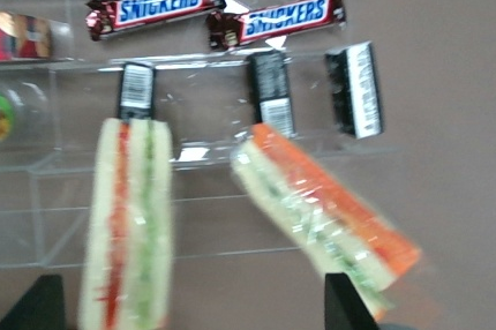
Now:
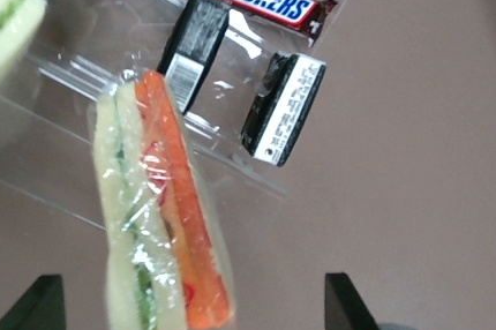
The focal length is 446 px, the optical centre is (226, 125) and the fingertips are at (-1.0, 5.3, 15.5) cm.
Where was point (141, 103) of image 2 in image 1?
[265, 150]
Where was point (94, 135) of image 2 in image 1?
[246, 189]
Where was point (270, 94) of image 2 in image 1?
[342, 87]
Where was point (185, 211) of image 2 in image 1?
[344, 203]
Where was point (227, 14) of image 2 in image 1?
[280, 53]
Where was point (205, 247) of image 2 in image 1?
[371, 218]
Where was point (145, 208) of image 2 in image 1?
[316, 217]
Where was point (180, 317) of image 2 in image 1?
[387, 271]
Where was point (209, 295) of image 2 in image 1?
[396, 247]
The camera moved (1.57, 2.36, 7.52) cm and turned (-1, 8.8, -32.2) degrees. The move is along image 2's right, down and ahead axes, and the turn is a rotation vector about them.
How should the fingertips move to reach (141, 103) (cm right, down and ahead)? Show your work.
In image 1: (265, 150)
Lens distortion: small
With the camera's turn undone = (265, 150) rotated by (1, -8.8, 32.2) degrees = (183, 141)
Disparity in x = 183 − 141 = 42 px
Pixels from centre = 183 − 226 = -43 px
Depth = (focal length × move right − pixels from centre × move ahead) / disparity = (446 × 1.57 − (-43) × 7.52) / 42 = (700.22 − (-323.36)) / 42 = 1023.58 / 42 = 24.4 cm
Right of the camera = (x − centre x) × depth / focal length = (141 − 226) × 24.4 / 446 = -4.7 cm
Down from the camera = (y − centre y) × depth / focal length = (103 − 125) × 24.4 / 446 = -1.2 cm
From the fingertips = (right, down, depth) − fingertips = (-4.7, -1.2, 24.4) − (-1.0, 5.3, 15.5) = (-3.7, -6.5, 8.9) cm
Would closing now pinch that exact spot? no
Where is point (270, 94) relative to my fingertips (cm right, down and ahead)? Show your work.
In image 1: (342, 87)
Lens distortion: small
With the camera's turn undone = (342, 87) rotated by (1, -8.8, 32.2) degrees = (279, 128)
Disparity in y = 128 − 94 = 34 px
Pixels from centre = 128 − 125 = 3 px
Depth = (focal length × move down − pixels from centre × move ahead) / disparity = (446 × 2.36 − 3 × 7.52) / 34 = (1052.56 − 22.56) / 34 = 1030 / 34 = 30.3 cm
Right of the camera = (x − centre x) × depth / focal length = (270 − 226) × 30.3 / 446 = 3.0 cm
Down from the camera = (y − centre y) × depth / focal length = (94 − 125) × 30.3 / 446 = -2.1 cm
From the fingertips = (right, down, depth) − fingertips = (3.0, -2.1, 30.3) − (-1.0, 5.3, 15.5) = (4.0, -7.4, 14.8) cm
Would closing now pinch that exact spot? no
